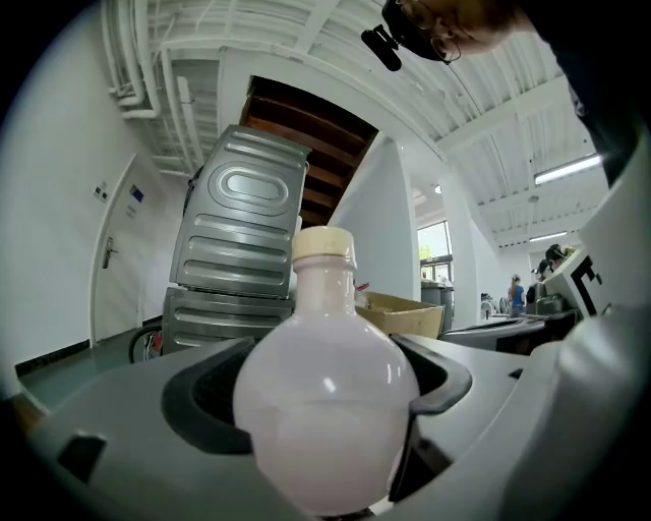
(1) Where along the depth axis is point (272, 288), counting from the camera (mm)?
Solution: 581
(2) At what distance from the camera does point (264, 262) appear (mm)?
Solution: 581
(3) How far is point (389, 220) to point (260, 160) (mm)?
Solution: 1020
